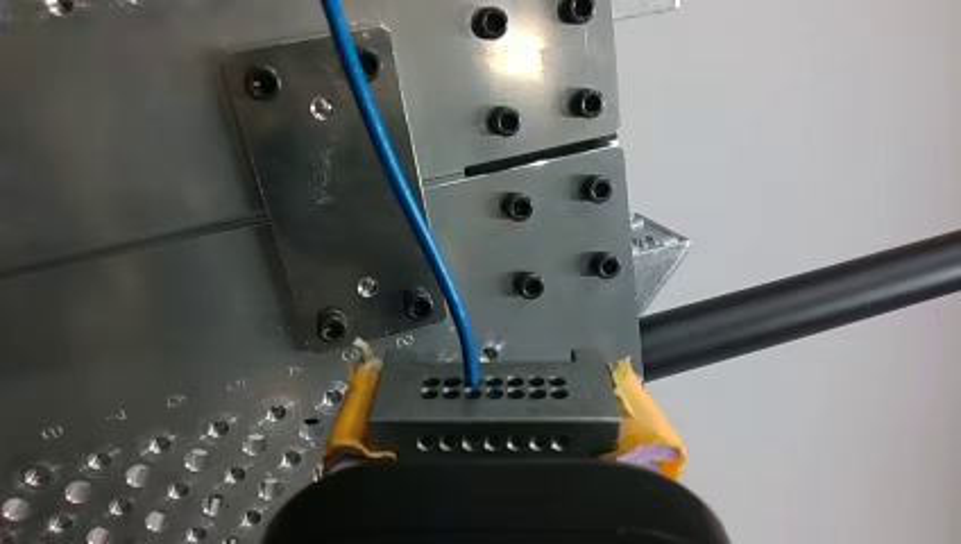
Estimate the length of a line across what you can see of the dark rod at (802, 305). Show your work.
Actual size ≈ 2.8 cm
Endpoints: (795, 277), (811, 334)
Size in the image = √((811 − 795)² + (334 − 277)²) = 59 px
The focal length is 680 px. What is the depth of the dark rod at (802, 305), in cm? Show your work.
Distance = focal length × actual size ÷ size in the image = 680 × 2.8 ÷ 59 = 32.3 cm
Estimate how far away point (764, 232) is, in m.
0.32
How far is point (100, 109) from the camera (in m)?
0.20
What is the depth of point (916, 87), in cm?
31.3
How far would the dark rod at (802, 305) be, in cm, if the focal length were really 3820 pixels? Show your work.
Distance = focal length × actual size ÷ size in the image = 3820 × 2.8 ÷ 59 = 181.3 cm
